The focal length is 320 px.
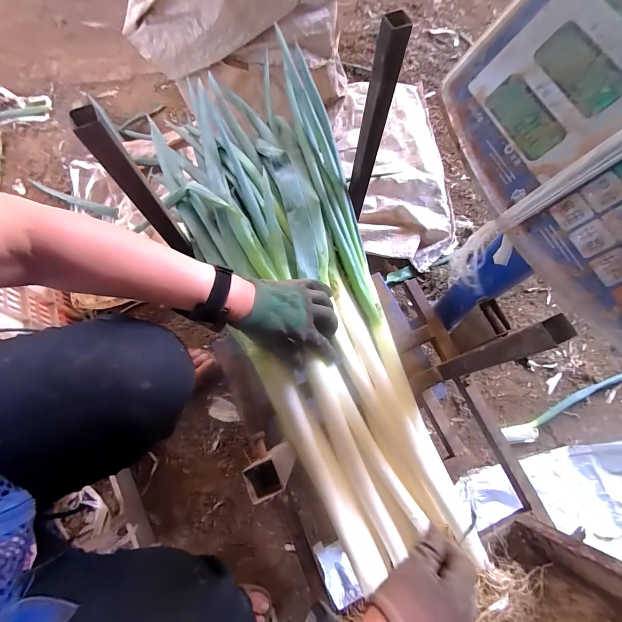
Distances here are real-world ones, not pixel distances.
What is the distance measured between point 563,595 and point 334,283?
0.46 meters

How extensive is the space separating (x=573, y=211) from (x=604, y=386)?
767 mm

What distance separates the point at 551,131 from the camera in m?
0.21

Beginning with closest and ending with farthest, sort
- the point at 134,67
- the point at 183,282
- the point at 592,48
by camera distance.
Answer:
the point at 592,48 → the point at 183,282 → the point at 134,67

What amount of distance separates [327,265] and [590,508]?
749 mm

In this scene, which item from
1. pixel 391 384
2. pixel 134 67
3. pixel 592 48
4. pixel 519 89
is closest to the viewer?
pixel 592 48

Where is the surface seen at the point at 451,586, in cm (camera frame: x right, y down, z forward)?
(13.1, 25.6, 30.1)

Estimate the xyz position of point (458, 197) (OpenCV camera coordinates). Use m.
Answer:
(0.411, -0.317, 0.905)

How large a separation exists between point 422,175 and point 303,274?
54.5 cm

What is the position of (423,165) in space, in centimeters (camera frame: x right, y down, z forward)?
(30.2, -39.0, 87.0)

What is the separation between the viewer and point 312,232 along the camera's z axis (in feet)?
1.68

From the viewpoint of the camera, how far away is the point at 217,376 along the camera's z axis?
28.31 inches

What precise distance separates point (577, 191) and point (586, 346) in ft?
2.51

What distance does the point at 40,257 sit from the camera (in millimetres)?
276

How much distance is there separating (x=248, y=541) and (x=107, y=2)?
5.537 feet

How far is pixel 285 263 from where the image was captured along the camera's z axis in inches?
18.89

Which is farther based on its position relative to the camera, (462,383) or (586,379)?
(586,379)

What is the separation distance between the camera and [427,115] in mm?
994

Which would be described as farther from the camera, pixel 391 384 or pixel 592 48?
pixel 391 384

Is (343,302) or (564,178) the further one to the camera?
(343,302)

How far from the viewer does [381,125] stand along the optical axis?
464 millimetres

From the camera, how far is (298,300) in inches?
16.74

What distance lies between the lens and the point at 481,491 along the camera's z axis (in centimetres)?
66.9
